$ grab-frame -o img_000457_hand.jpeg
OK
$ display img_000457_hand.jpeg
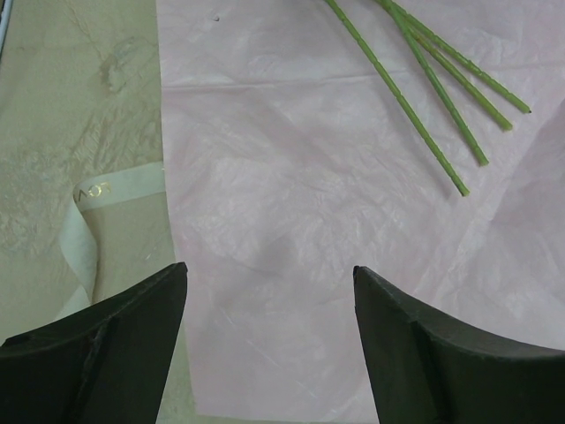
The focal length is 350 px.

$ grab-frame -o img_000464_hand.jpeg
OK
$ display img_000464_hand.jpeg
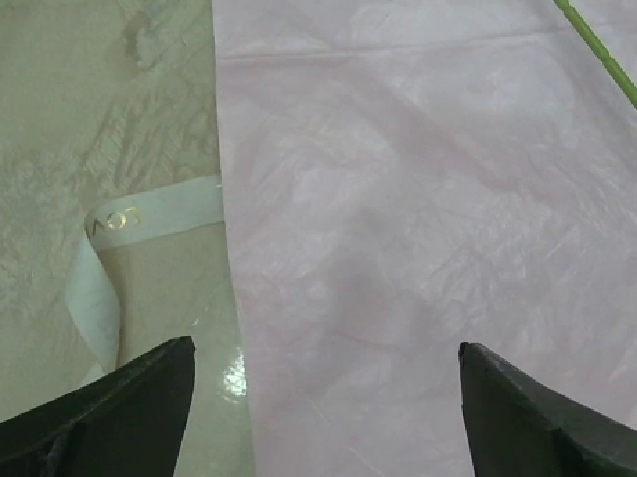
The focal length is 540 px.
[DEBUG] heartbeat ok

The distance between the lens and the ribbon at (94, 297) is 0.277 m.
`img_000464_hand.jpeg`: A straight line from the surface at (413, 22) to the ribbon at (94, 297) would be 0.211 m long.
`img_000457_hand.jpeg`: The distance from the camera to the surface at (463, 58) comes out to 0.268 m.
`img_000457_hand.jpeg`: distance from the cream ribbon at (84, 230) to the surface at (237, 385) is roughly 0.174 m
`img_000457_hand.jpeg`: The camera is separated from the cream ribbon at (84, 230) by 0.262 m.
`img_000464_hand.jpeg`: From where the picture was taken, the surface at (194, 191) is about 0.288 m away.
